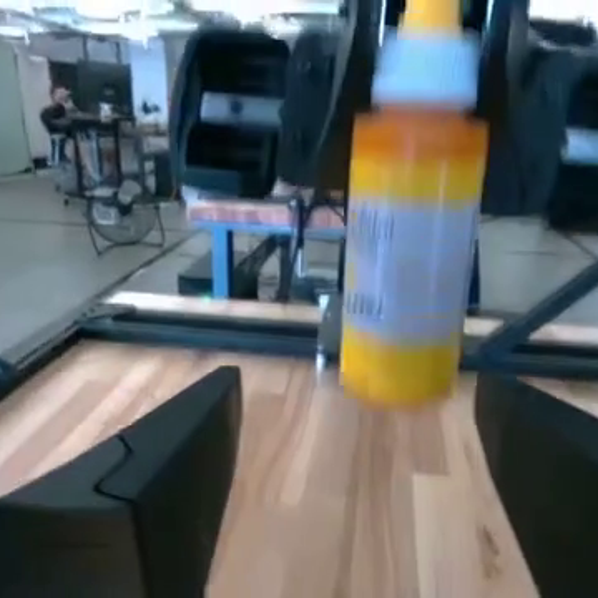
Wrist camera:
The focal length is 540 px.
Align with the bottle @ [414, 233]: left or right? Right
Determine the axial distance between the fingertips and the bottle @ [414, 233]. ~1.5 in
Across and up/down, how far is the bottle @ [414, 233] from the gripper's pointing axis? Right by 0.5 in, then up by 1.0 in
